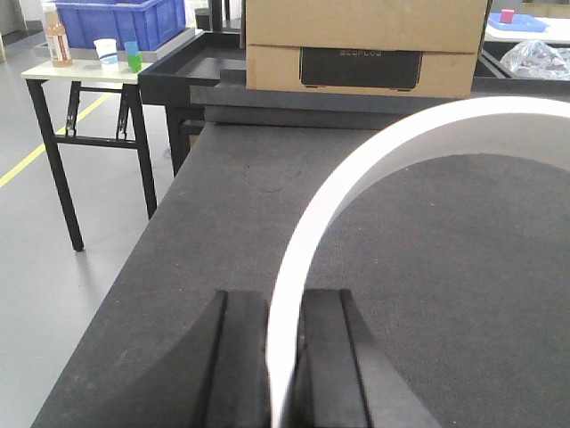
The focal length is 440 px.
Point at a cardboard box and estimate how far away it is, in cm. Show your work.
Position in the image: (365, 45)
Edge pixels: (246, 49), (480, 49)
Size in pixels = 480 - 246 = 234 px
True size: about 49.4 cm
Distance = focal length * true size / size in pixels = 440 * 49.4 / 234 = 92.9 cm
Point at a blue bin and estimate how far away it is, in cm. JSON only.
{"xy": [117, 20], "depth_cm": 167.3}
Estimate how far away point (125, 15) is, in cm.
166.5
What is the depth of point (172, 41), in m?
1.925
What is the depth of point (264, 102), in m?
0.989
